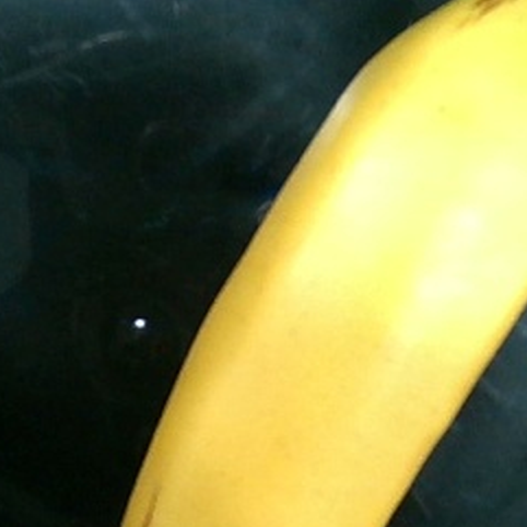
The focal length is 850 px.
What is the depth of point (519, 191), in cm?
9.9
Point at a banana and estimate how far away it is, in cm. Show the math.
Location: (357, 427)
Opposite edges: (190, 352), (426, 457)
Apparent size = √((426 − 190)² + (457 − 352)²) = 258 px
Physical size ≈ 3.5 cm
Distance from the camera = focal length × physical size ÷ apparent size = 850 × 3.5 ÷ 258 = 11.5 cm
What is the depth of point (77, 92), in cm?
16.8
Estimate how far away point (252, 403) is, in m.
0.108
